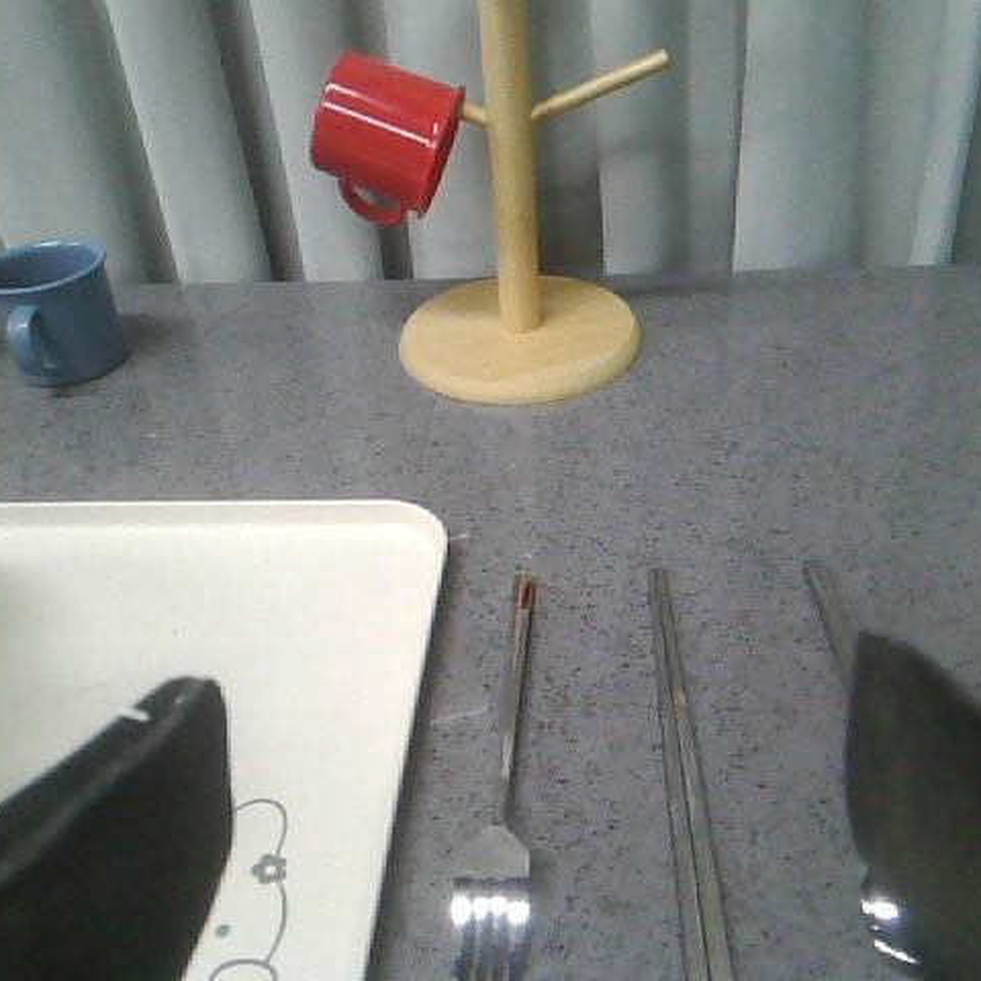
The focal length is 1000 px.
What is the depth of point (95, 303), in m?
0.60
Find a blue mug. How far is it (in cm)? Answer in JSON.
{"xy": [58, 311], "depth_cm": 58.6}
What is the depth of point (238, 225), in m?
0.71
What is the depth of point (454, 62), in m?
0.65
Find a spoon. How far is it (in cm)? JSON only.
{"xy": [828, 608], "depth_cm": 42.0}
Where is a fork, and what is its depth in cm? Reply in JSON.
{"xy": [501, 818], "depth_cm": 34.9}
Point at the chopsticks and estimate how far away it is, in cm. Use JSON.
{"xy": [681, 777], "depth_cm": 35.8}
